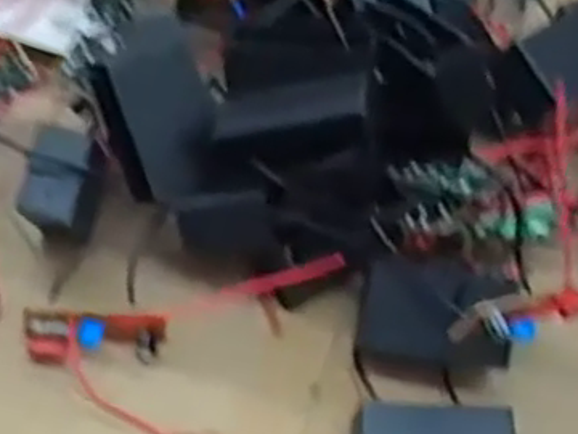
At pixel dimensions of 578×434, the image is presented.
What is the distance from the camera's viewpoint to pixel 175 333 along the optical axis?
1.069 feet

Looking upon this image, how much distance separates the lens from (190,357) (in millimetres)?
321

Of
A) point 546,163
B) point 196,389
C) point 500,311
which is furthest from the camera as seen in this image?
point 546,163

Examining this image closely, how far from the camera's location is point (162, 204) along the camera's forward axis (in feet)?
1.005

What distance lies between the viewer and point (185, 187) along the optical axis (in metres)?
0.305

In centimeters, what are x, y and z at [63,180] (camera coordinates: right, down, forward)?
(-6.7, -1.1, 29.4)

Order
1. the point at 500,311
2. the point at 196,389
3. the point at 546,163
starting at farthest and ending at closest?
the point at 546,163
the point at 196,389
the point at 500,311

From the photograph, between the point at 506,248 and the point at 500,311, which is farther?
the point at 506,248

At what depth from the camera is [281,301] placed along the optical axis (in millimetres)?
333

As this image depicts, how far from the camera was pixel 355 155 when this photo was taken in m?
0.291

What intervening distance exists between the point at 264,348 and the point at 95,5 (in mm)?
130

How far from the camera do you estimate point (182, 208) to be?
0.305m

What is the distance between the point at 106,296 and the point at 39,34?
0.391ft

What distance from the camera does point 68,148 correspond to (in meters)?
0.294

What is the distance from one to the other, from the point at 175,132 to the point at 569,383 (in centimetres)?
15.2

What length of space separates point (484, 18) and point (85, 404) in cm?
21.1

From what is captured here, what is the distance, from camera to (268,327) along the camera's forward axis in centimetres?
32.9

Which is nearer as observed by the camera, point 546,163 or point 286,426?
point 286,426

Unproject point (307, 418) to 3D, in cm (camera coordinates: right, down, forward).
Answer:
(0.6, 6.4, 31.4)

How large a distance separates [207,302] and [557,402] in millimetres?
119

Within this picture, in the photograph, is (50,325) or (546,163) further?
(546,163)

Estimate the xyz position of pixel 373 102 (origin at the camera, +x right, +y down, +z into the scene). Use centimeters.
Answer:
(2.5, -3.4, 29.3)
